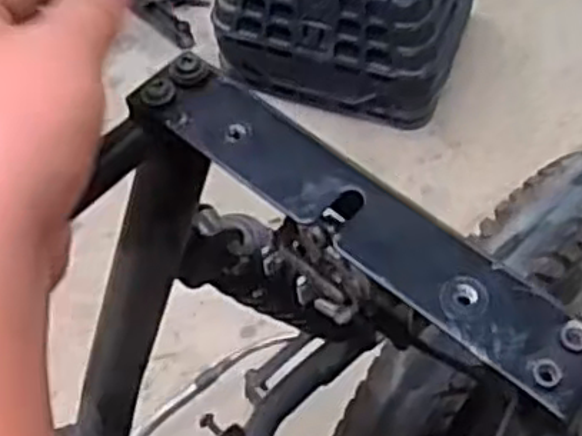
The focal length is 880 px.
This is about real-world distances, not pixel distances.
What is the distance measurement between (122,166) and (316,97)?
0.827 metres

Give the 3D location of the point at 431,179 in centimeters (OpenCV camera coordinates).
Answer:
(18.0, -5.0, 112.1)

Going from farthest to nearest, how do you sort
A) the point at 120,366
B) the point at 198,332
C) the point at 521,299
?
the point at 198,332, the point at 120,366, the point at 521,299

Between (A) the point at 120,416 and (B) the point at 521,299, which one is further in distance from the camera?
(A) the point at 120,416

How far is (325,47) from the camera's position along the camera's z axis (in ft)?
3.662

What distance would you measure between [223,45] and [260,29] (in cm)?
8.0

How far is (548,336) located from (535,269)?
27.9 centimetres

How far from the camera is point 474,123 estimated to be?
1209 millimetres

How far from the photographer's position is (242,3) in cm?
113.0

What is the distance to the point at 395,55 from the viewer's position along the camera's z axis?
1.071 metres

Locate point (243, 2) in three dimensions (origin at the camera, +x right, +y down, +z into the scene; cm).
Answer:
(-6.1, -27.9, 112.6)

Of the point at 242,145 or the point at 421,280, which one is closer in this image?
the point at 421,280

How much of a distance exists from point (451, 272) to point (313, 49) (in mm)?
856

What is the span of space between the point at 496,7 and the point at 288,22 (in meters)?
0.385

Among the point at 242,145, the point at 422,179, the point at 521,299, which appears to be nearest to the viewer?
the point at 521,299

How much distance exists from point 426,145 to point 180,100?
0.850m

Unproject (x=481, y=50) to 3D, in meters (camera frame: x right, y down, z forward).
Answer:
(0.276, -0.243, 1.257)

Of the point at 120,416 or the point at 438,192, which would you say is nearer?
the point at 120,416

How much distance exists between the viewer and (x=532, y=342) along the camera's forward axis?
0.283m

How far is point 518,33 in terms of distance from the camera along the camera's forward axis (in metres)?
1.293

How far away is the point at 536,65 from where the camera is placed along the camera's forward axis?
4.208ft

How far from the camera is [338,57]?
1118mm

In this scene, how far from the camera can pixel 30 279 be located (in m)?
0.259
